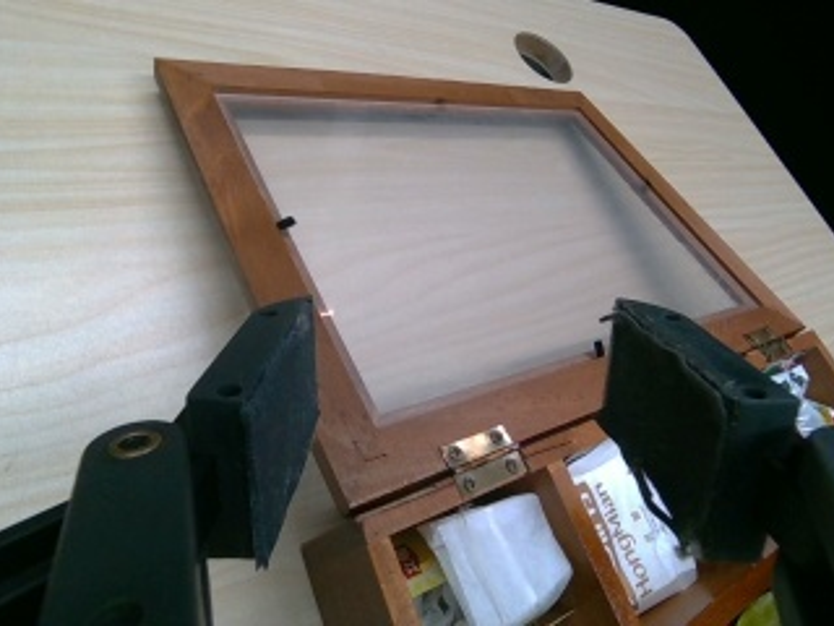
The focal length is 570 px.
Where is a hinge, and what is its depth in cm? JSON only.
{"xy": [483, 460], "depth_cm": 16.1}
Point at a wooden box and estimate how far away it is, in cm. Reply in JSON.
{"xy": [449, 204], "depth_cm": 28.1}
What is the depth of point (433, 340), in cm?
23.7
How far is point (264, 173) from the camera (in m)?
0.238
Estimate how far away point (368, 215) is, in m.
0.254
